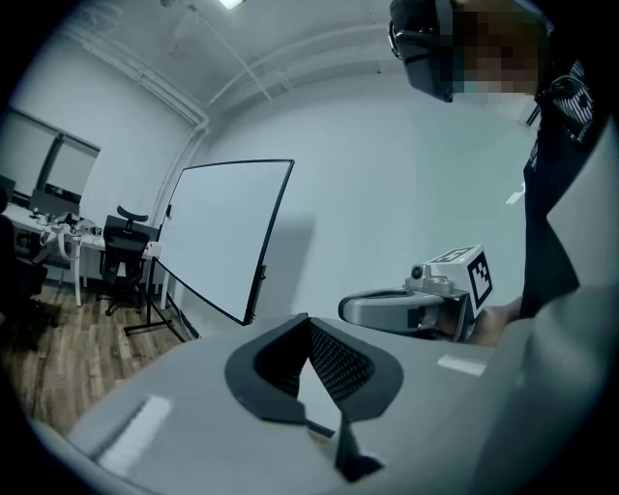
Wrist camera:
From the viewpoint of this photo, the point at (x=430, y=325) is 0.113 m away.
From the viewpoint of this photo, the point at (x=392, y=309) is 0.112 m away.
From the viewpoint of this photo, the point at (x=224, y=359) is 0.052 m away.
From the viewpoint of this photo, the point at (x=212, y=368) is 0.045 m away.
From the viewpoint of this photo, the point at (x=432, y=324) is 0.113 m away.
